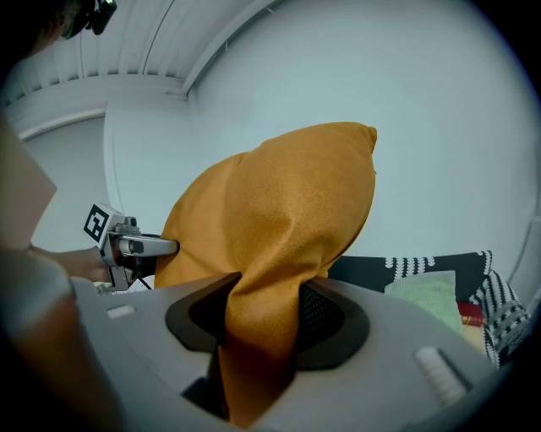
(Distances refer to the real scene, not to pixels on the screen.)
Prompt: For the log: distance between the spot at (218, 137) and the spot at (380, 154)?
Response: About 1.340 m.

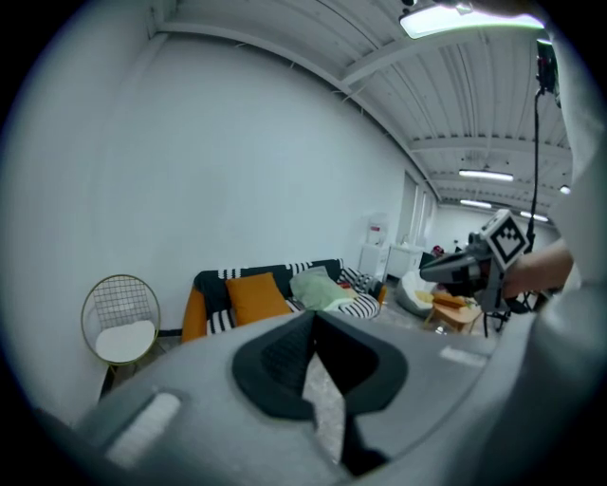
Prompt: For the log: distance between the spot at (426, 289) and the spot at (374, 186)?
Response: About 1.987 m.

